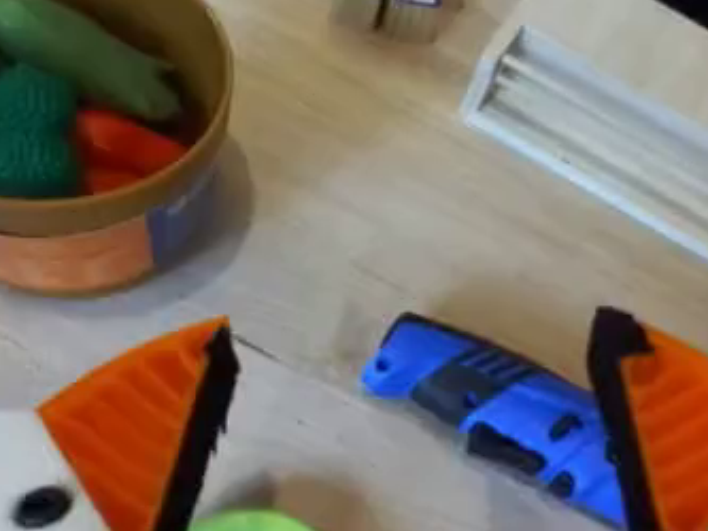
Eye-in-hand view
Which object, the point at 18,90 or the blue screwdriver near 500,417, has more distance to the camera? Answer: the blue screwdriver near 500,417
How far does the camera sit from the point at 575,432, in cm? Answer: 33.2 cm
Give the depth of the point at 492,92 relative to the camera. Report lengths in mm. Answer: 454 mm
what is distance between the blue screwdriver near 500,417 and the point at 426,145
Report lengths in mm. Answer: 178 mm
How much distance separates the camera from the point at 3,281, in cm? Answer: 34.7 cm
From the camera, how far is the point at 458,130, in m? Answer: 0.460 m
